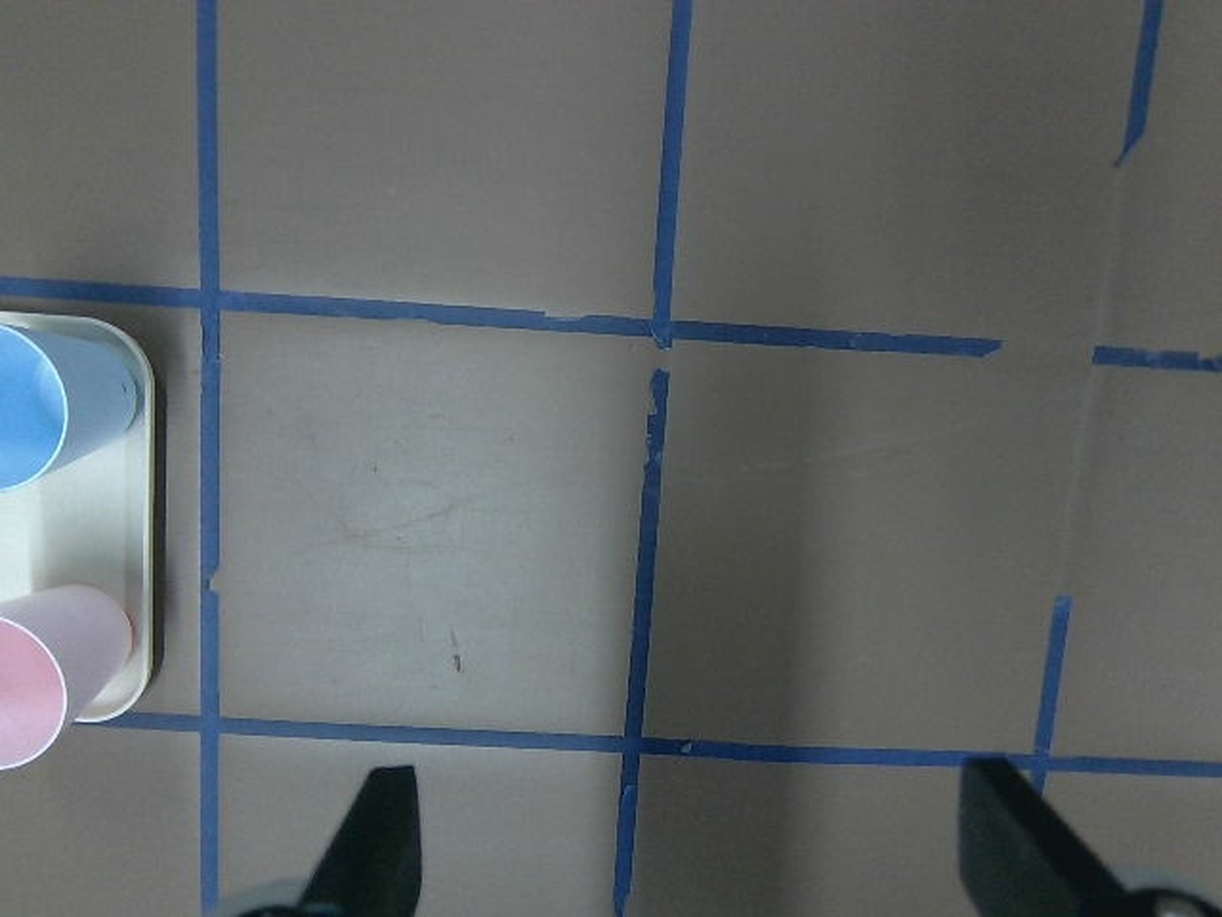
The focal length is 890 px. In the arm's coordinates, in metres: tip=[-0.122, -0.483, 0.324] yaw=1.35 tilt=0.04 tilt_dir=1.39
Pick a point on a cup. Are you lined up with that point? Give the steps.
Cup: at (65, 635)
Where the gripper would land: (621, 498)
Gap right in the picture: about -0.272 m
Gap up in the picture: about -0.051 m
Picture right, in the arm's axes = (cos(yaw), sin(yaw)) = (cos(1.35), sin(1.35)) = (0.219, 0.976)
Picture up, in the arm's axes = (-sin(yaw), cos(yaw)) = (-0.976, 0.219)
Move = gap right * picture right + gap up * picture up = -0.272 * (0.219, 0.976) + (-0.051) * (-0.976, 0.219) = (-0.010, -0.277) m
Goal = tip + move = (-0.122, -0.483) + (-0.010, -0.277) = (-0.132, -0.760) m
Distance to move = sqrt((-0.010)^2 + (-0.277)^2) = 0.277 m
Lined up (within 0.02 m)? 0.277 >= 0.02, so no
